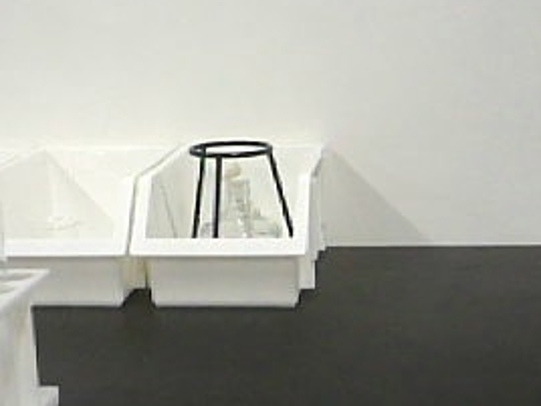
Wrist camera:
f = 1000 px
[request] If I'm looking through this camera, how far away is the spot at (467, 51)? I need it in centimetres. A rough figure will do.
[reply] Approximately 103 centimetres.
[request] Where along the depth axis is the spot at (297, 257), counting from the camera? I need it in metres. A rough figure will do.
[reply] It's roughly 0.86 metres from the lens.
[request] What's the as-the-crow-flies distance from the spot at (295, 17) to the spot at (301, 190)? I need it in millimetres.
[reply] Looks like 245 millimetres.
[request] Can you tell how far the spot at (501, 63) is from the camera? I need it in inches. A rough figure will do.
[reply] Estimated at 41 inches.
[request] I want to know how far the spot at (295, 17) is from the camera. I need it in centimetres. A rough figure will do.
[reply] It's about 104 centimetres away.
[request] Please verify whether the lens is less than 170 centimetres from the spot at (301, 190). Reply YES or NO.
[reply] YES
